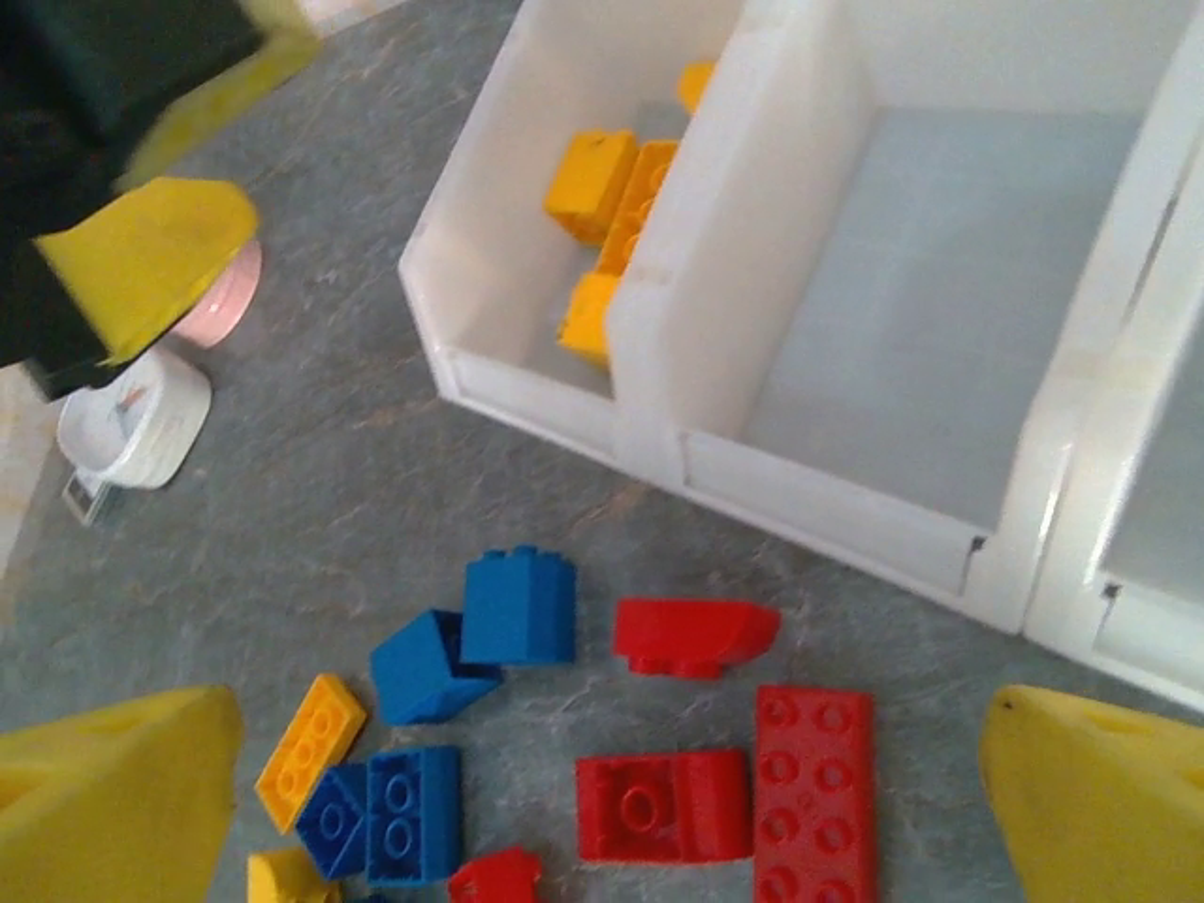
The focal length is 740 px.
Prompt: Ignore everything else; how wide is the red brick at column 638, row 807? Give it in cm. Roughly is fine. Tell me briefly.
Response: The red brick at column 638, row 807: about 3 cm.

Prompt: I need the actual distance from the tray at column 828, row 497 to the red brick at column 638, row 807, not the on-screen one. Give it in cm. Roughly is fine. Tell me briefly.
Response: Just about 12 cm.

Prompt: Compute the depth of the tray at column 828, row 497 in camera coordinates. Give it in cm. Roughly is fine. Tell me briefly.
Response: Approximately 21 cm.

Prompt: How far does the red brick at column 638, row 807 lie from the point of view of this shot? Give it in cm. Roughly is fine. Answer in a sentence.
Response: The depth is 24 cm.

